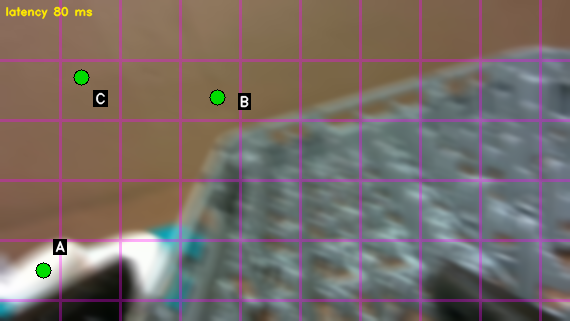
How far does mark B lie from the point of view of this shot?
583 mm
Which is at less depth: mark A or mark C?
mark A
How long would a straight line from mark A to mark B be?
378 mm
